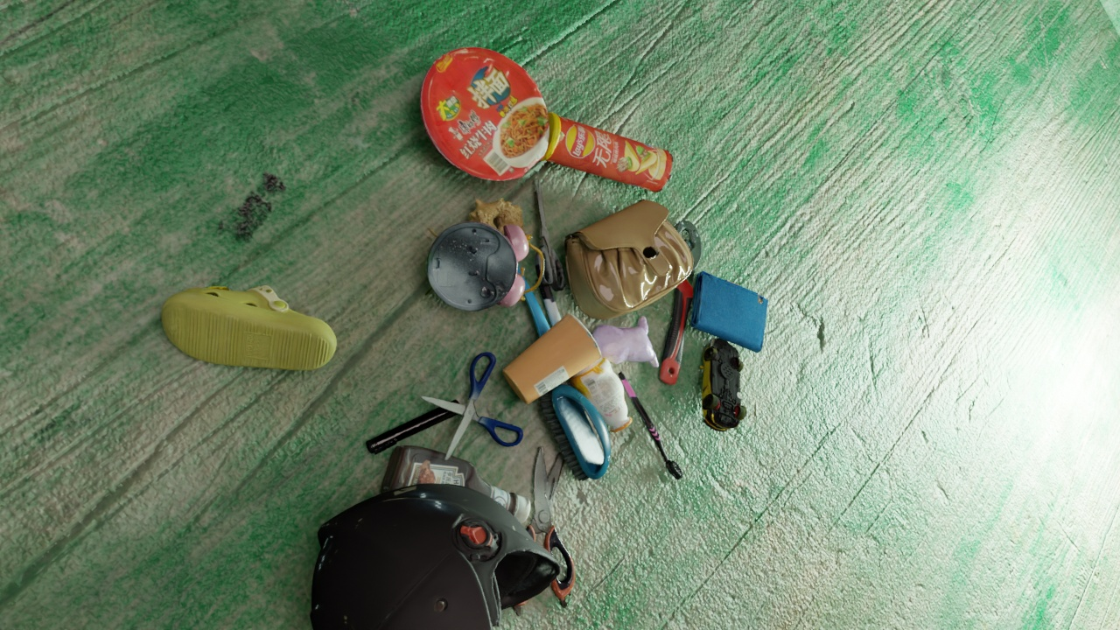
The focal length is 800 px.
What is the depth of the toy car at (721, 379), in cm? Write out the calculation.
Opposite edges: (717, 338), (725, 430)
Physical size across the line of sight ≈ 14.7 cm
Size in the image = √((725 − 717)² + (430 − 338)²) = 92 px
Distance from the camera = focal length × physical size / size in the image = 800 × 14.7 / 92 = 127.8 cm
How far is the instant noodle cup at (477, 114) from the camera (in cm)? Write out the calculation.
Opposite edges: (485, 48), (485, 179)
Physical size across the line of sight ≈ 18.3 cm
Size in the image = 179 − 48 = 131 px
Distance from the camera = focal length × physical size / size in the image = 800 × 18.3 / 131 = 111.8 cm
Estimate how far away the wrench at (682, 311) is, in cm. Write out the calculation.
Opposite edges: (689, 222), (672, 384)
Physical size across the line of sight ≈ 26.1 cm
Size in the image = √((689 − 672)² + (384 − 222)²) = 163 px
Distance from the camera = focal length × physical size / size in the image = 800 × 26.1 / 163 = 128.1 cm
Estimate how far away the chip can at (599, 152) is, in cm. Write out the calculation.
Opposite edges: (548, 136), (670, 177)
Physical size across the line of sight ≈ 19.5 cm
Size in the image = √((670 − 548)² + (177 − 136)²) = 129 px
Distance from the camera = focal length × physical size / size in the image = 800 × 19.5 / 129 = 120.9 cm
